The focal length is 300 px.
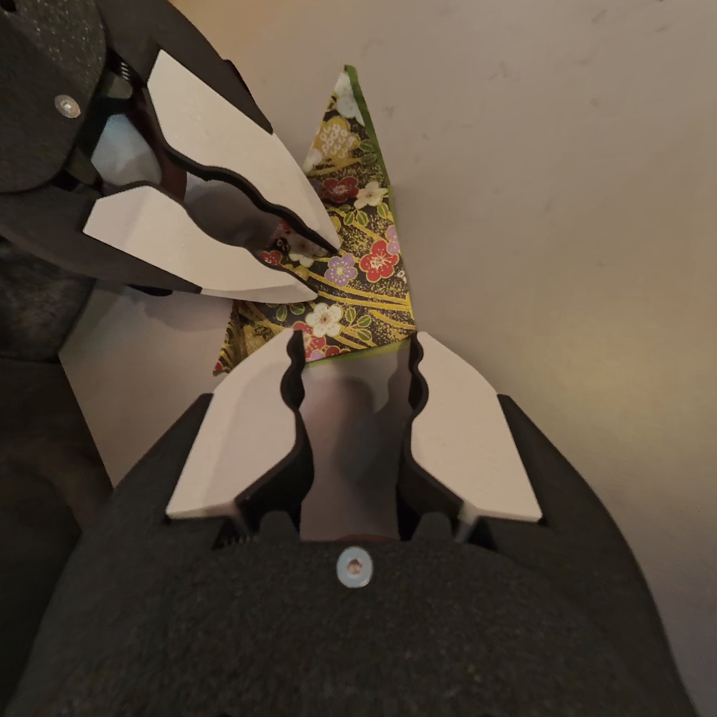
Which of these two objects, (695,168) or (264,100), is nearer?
(695,168)

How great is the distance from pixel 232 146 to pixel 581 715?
170mm

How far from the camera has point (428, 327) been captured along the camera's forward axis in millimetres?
146

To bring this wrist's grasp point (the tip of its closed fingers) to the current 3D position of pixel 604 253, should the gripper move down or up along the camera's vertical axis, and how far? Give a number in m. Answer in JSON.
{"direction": "up", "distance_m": 0.034}

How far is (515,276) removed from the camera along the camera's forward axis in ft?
0.448

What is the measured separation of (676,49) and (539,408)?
0.162 m

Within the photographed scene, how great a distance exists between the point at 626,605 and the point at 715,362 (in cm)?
11.6

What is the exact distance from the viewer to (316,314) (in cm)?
16.4

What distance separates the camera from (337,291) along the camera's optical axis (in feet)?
0.533

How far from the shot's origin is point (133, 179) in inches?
5.02

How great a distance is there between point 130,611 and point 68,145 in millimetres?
132

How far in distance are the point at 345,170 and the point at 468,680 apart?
0.172 meters

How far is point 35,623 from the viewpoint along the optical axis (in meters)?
0.161

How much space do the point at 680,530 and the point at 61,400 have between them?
1.149ft

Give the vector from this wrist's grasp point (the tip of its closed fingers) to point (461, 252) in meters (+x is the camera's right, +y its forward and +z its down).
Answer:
(0.050, 0.002, -0.041)

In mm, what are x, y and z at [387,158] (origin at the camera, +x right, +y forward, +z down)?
(16, 163, -109)

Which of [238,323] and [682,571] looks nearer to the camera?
[682,571]

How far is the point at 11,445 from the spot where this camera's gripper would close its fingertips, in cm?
24.2

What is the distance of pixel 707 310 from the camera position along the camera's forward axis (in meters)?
0.114

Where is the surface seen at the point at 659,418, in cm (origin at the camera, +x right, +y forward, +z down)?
(11.5, 11.5, 2.3)

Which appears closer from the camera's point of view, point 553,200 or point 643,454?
point 643,454

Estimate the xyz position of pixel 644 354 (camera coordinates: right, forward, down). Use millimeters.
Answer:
(113, 119, -1)

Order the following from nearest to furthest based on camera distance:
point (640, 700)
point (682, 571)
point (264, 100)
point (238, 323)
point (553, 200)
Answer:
point (640, 700) → point (682, 571) → point (553, 200) → point (238, 323) → point (264, 100)

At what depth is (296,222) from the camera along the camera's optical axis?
0.140 metres

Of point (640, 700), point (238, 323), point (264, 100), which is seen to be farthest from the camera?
point (264, 100)

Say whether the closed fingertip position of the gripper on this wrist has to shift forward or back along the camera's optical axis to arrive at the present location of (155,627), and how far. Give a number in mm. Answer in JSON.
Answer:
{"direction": "back", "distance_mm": 100}

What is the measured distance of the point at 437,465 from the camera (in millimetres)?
70
